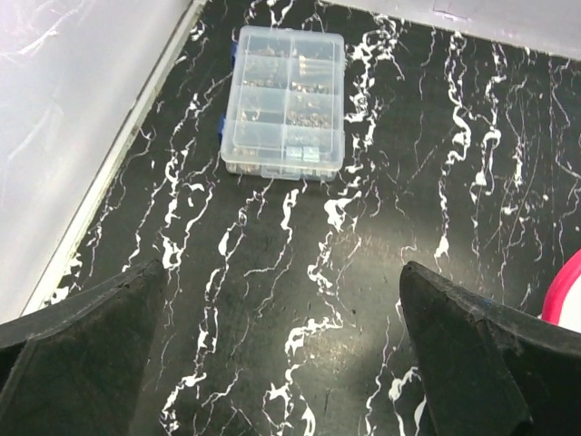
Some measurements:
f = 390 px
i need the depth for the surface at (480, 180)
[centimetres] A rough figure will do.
48
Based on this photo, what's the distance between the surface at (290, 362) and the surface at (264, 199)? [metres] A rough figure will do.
0.18
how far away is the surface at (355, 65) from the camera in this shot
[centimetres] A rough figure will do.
55
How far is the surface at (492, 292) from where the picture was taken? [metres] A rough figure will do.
0.42
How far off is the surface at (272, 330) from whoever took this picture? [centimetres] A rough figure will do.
39
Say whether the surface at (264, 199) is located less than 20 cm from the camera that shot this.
nope
